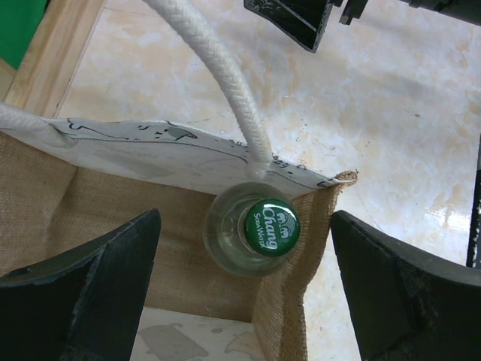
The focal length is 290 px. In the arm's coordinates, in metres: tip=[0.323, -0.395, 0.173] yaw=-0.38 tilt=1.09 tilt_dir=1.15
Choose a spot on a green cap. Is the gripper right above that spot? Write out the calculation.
Green cap: pixel (271, 226)
Spot straight below the gripper: (246, 218)
Error right in the image: about 0.011 m
Error up in the image: about -0.005 m
Image right, in the arm's axes = (cos(yaw), sin(yaw)) = (cos(-0.38), sin(-0.38)) = (0.929, -0.371)
Image up, in the arm's axes = (-sin(yaw), cos(yaw)) = (0.371, 0.929)
Move = error right * image right + error up * image up = 0.011 * (0.929, -0.371) + (-0.005) * (0.371, 0.929) = (0.008, -0.009) m
New position = tip + move = (0.323, -0.395) + (0.008, -0.009) = (0.331, -0.404) m
Distance to move = sqrt(0.008^2 + (-0.009)^2) = 0.012 m
Lined up (within 0.02 m)? 0.012 < 0.02, so yes
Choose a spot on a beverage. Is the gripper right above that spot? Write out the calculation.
Beverage: pixel (252, 229)
Spot straight below the gripper: (246, 218)
Error right in the image: about 0.002 m
Error up in the image: about -0.007 m
Image right, in the arm's axes = (cos(yaw), sin(yaw)) = (cos(-0.38), sin(-0.38)) = (0.929, -0.371)
Image up, in the arm's axes = (-sin(yaw), cos(yaw)) = (0.371, 0.929)
Move = error right * image right + error up * image up = 0.002 * (0.929, -0.371) + (-0.007) * (0.371, 0.929) = (-0.001, -0.007) m
New position = tip + move = (0.323, -0.395) + (-0.001, -0.007) = (0.322, -0.402) m
Distance to move = sqrt((-0.001)^2 + (-0.007)^2) = 0.007 m
Lined up (within 0.02 m)? 0.007 < 0.02, so yes
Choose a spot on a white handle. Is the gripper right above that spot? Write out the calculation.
White handle: pixel (183, 16)
Spot straight below the gripper: (246, 218)
Error right in the image: about -0.023 m
Error up in the image: about 0.052 m
Image right, in the arm's axes = (cos(yaw), sin(yaw)) = (cos(-0.38), sin(-0.38)) = (0.929, -0.371)
Image up, in the arm's axes = (-sin(yaw), cos(yaw)) = (0.371, 0.929)
Move = error right * image right + error up * image up = -0.023 * (0.929, -0.371) + 0.052 * (0.371, 0.929) = (-0.002, 0.057) m
New position = tip + move = (0.323, -0.395) + (-0.002, 0.057) = (0.321, -0.338) m
Distance to move = sqrt((-0.002)^2 + 0.057^2) = 0.057 m
Lined up (within 0.02 m)? 0.057 >= 0.02, so no
